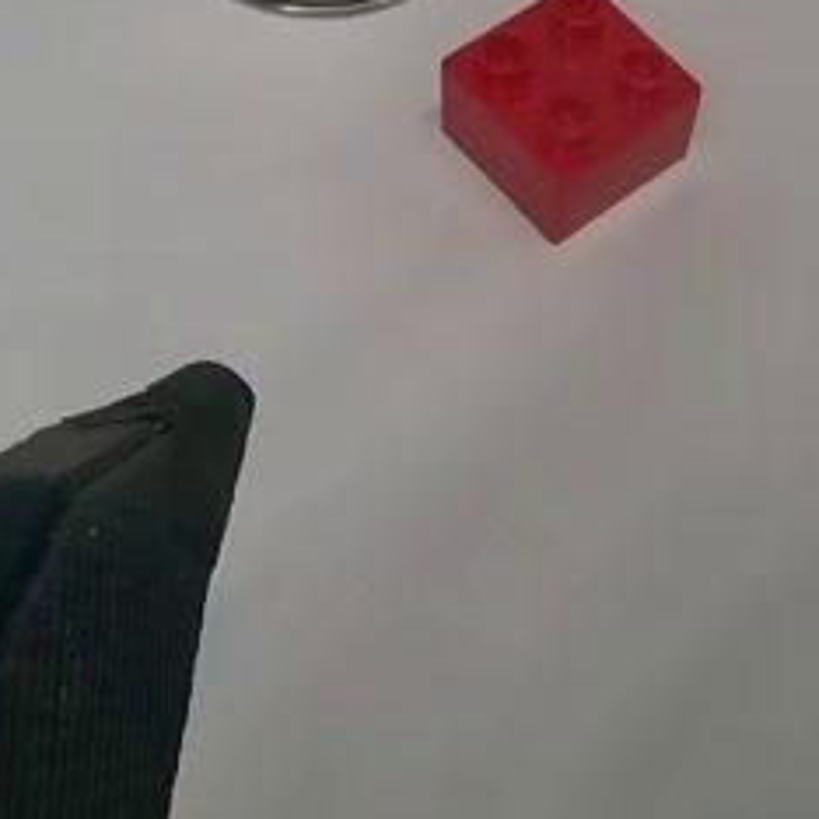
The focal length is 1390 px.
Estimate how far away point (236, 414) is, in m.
0.103
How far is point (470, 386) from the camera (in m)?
0.222
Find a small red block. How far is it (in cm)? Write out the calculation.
Position in the image: (565, 99)
Edges: (479, 167), (651, 46)
Apparent size = √((651 - 479)² + (167 - 46)²) = 210 px
True size ≈ 3.6 cm
Depth = focal length × true size / apparent size = 1390 × 3.6 / 210 = 23.8 cm
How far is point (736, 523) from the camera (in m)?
0.210
